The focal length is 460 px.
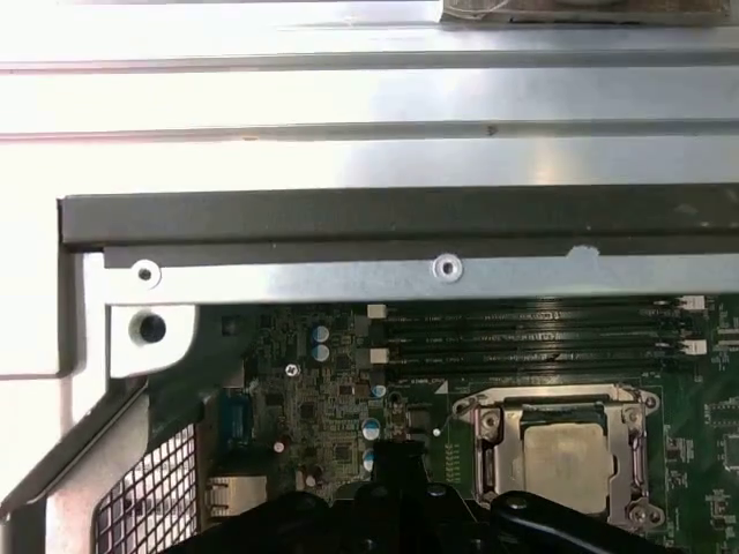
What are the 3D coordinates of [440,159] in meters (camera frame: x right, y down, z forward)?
(0.041, -0.068, 0.254)

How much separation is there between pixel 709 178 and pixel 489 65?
0.453ft

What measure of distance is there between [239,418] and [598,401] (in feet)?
0.565

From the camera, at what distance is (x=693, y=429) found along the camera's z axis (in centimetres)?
22.5

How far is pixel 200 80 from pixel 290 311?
13.9 centimetres

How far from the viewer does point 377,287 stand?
0.076 m

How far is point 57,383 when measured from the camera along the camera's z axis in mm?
76

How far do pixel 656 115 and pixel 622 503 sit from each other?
0.207 m

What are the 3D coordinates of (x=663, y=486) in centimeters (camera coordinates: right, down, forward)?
(14.6, 10.1, 22.4)

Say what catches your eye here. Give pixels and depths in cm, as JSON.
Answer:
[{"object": "cpu", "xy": [562, 450], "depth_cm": 21.5}]

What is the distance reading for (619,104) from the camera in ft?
0.834

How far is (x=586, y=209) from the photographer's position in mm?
75

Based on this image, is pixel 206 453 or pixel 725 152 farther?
pixel 725 152

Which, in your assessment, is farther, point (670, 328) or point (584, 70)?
point (584, 70)

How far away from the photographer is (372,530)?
0.308ft

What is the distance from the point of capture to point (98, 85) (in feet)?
0.819

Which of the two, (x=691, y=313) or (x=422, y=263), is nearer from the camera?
(x=422, y=263)

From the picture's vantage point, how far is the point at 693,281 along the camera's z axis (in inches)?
3.01
